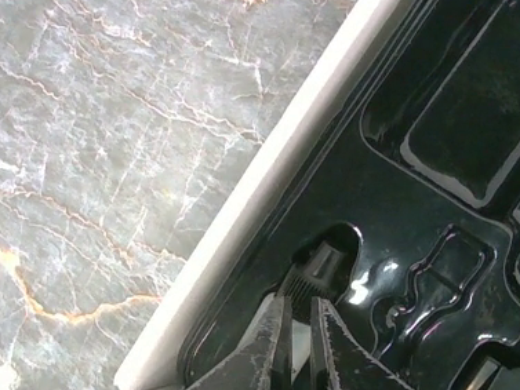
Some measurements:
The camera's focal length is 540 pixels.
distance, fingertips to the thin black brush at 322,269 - 1.4 centimeters
